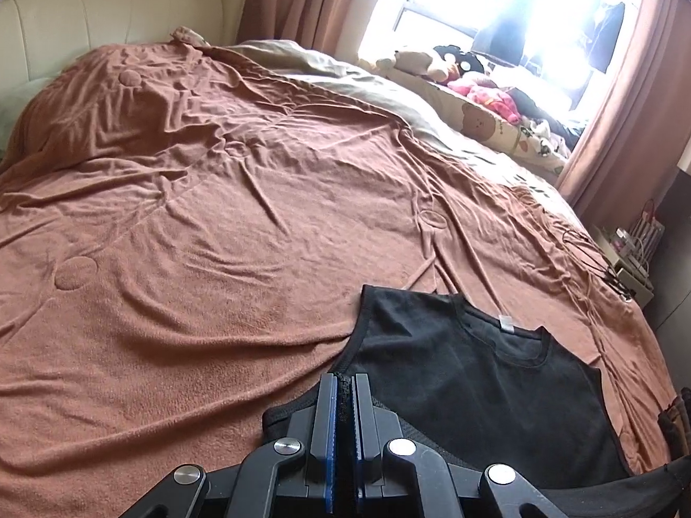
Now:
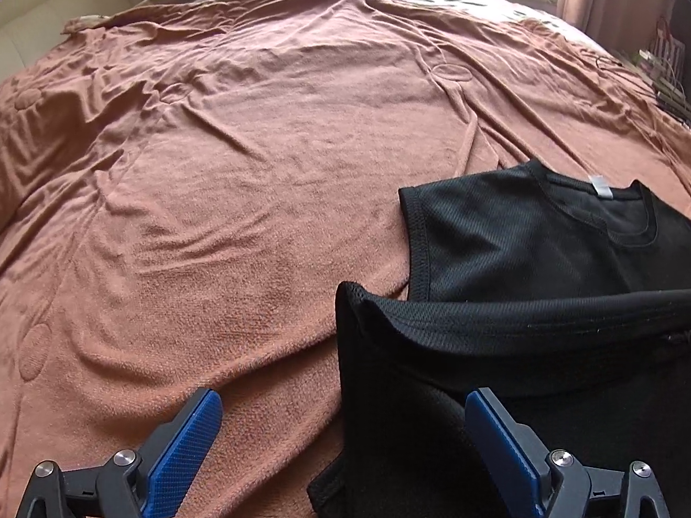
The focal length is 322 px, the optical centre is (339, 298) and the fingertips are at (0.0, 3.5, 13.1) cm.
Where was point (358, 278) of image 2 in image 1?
[323, 323]
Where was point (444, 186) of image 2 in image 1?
[391, 292]
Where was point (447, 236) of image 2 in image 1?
[382, 318]
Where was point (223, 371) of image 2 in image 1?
[232, 338]
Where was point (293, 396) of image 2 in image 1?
[268, 367]
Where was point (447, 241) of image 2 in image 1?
[381, 321]
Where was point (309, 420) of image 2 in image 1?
[273, 382]
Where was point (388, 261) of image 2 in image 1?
[343, 320]
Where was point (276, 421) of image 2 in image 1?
[253, 377]
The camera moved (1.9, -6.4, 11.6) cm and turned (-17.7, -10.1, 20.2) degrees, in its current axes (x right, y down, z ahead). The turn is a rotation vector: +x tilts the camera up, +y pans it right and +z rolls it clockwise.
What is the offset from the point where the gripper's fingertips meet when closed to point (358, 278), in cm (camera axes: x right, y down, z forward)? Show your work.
Match in image 1: (323, 323)
Lens distortion: small
Without the rotation = (323, 323) rotated by (17.7, 10.1, -20.2) degrees = (372, 218)
Parallax in y = 218 - 278 = -60 px
Pixels from centre = 218 - 298 = -80 px
Depth = (focal length · move down - pixels from centre · move ahead) / parallax = (322 · (-6.4) - (-80) · 11.6) / (-60) = (-2060.8 - (-928)) / (-60) = -1132.8 / (-60) = 18.9 cm
Right of the camera = (x - centre x) · depth / focal length = (358 - 339) · 18.9 / 322 = 1.1 cm
Down from the camera = (y - centre y) · depth / focal length = (278 - 298) · 18.9 / 322 = -1.2 cm
Offset = (right, down, depth) - fingertips = (1.1, -1.2, 18.9) - (0.0, 3.5, 13.1) = (1.1, -4.7, 5.8) cm
Between the fingers? no
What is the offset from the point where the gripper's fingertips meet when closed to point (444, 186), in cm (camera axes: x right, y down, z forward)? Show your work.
Match in image 1: (391, 292)
Lens distortion: too large to triangulate
Depth by eye ≈ 21.1 cm
Right of the camera ≈ 7.5 cm
Down from the camera ≈ -8.0 cm
Offset = (right, down, depth) - fingertips = (7.5, -8.0, 21.1) - (0.0, 3.5, 13.1) = (7.5, -11.5, 8.0) cm
Between the fingers? no
